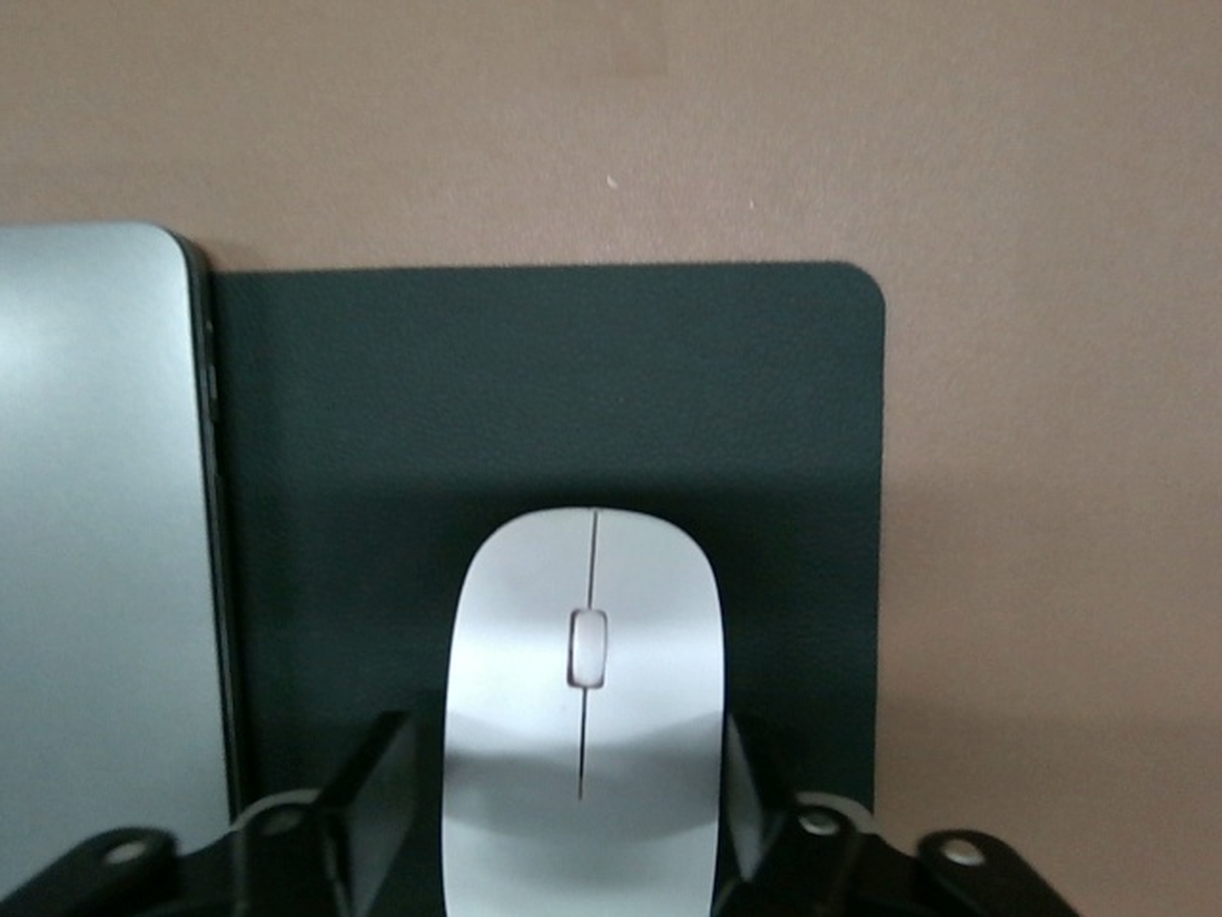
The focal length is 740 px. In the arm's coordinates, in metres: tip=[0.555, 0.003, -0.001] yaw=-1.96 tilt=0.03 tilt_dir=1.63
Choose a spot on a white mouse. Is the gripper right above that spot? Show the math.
White mouse: at (583, 726)
Going straight down, the gripper lands at: (570, 746)
Error right in the image ~ 0.005 m
Error up in the image ~ 0.013 m
Image right, in the arm's axes = (cos(yaw), sin(yaw)) = (cos(-1.96), sin(-1.96)) = (-0.379, -0.925)
Image up, in the arm's axes = (-sin(yaw), cos(yaw)) = (0.925, -0.379)
Move = error right * image right + error up * image up = 0.005 * (-0.379, -0.925) + 0.013 * (0.925, -0.379) = (0.010, -0.010) m
Goal = tip + move = (0.555, 0.003) + (0.010, -0.010) = (0.565, -0.007) m
Length of the move = sqrt(0.010**2 + (-0.010)**2) = 0.014 m
Lined up (within 0.02 m)? 0.014 < 0.02, so yes
